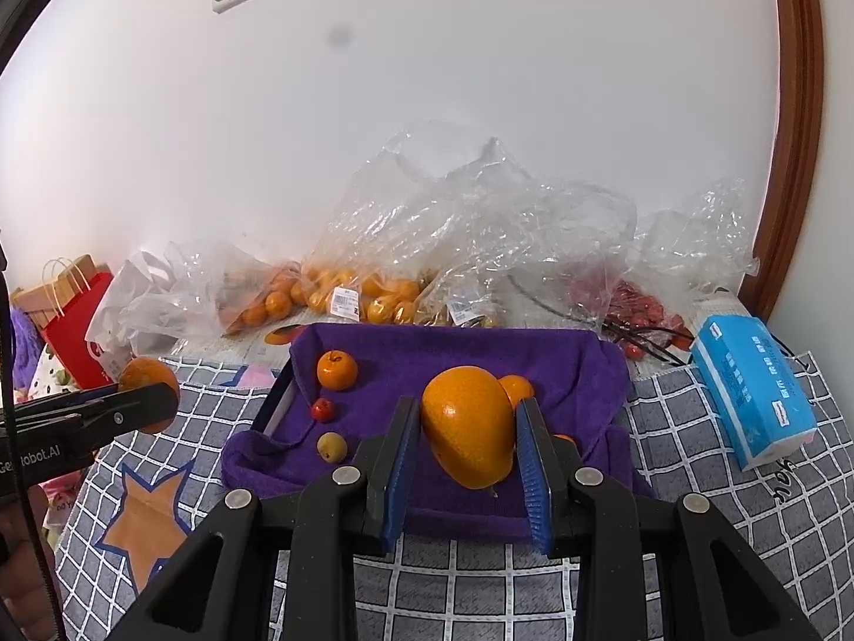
The real width of the pear-shaped orange fruit at (x=470, y=424) is roughly 1.1 inches.
Seen from the camera, the pear-shaped orange fruit at (x=470, y=424) lies at a depth of 4.2 inches.
Going straight from the pear-shaped orange fruit at (x=470, y=424) to the blue tissue pack at (x=752, y=392) covers 11.4 inches.
